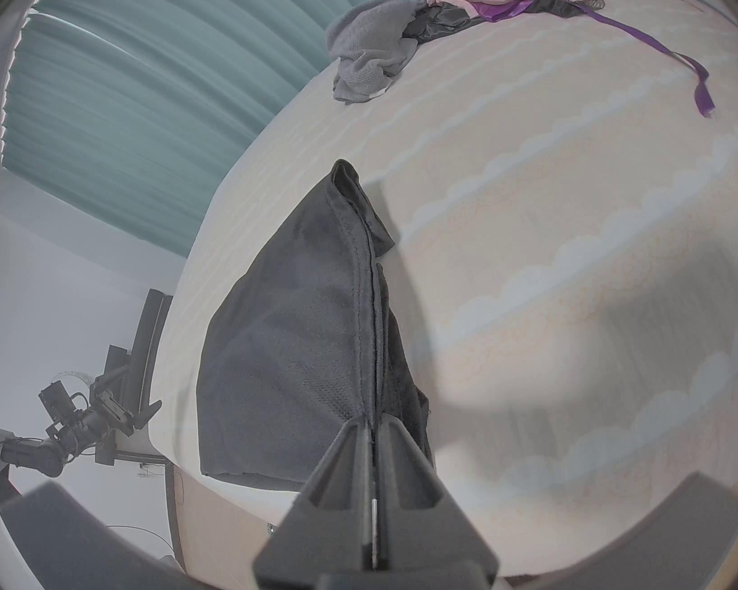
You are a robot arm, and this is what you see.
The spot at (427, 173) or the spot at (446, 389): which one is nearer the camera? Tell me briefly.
The spot at (446, 389) is nearer.
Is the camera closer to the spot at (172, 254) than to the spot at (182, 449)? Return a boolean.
false
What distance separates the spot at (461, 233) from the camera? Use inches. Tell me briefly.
The camera is 5.0 inches from the spot at (461, 233).
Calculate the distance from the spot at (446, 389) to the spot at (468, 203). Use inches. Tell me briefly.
About 4.2 inches, straight-line.
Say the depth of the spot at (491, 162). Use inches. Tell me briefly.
The spot at (491, 162) sits about 5.1 inches away.
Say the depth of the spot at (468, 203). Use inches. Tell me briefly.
Maybe 5.1 inches.
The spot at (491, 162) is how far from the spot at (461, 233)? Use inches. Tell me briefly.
Around 2.2 inches.
